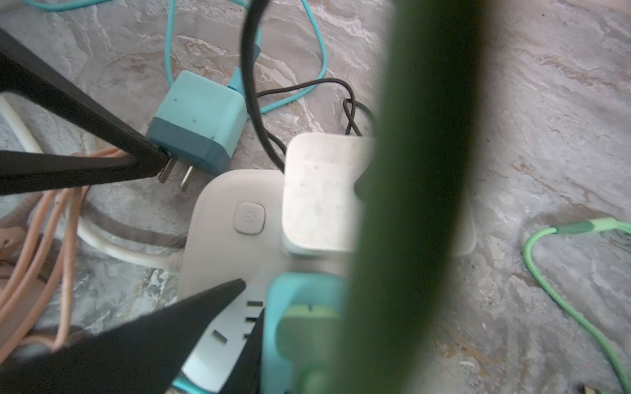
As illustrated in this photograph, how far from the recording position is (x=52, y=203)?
133mm

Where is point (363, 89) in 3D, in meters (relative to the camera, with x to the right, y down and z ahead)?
(0.051, -0.078, 0.177)

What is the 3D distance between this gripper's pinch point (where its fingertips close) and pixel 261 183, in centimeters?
6.3

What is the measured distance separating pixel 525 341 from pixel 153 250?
0.237 meters

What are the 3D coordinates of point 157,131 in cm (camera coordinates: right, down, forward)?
(-7.5, -3.0, 11.7)

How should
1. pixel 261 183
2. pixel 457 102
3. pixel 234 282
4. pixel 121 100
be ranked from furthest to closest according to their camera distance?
pixel 457 102
pixel 121 100
pixel 261 183
pixel 234 282

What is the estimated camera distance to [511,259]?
15.1 cm

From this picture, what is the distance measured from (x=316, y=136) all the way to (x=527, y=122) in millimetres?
222

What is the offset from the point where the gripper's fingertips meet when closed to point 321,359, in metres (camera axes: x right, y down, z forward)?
(0.007, -0.009, -0.036)

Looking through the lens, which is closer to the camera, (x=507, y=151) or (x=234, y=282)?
(x=234, y=282)

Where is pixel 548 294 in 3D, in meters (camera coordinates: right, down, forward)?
(0.166, 0.064, 0.147)

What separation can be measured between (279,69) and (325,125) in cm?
5.8

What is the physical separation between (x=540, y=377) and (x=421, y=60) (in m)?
0.223

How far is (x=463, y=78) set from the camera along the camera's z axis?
18.9 centimetres

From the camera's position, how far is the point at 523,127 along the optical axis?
0.181 m

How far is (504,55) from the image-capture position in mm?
200

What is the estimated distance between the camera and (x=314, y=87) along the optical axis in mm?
173

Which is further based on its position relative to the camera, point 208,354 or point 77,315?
point 77,315

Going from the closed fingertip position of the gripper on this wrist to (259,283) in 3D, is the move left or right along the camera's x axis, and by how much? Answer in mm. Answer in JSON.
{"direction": "left", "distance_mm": 18}

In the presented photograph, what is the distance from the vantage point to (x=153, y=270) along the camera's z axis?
131 millimetres

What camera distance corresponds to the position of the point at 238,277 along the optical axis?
0.105 m

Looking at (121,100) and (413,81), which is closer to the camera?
(121,100)

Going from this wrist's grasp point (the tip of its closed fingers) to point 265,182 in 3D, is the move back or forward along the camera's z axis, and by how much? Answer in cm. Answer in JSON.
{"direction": "forward", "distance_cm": 2.4}

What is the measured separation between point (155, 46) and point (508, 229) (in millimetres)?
291

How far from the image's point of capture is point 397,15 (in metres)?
0.201

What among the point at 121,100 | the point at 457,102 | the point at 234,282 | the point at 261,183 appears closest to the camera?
the point at 234,282

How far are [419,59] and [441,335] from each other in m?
0.198
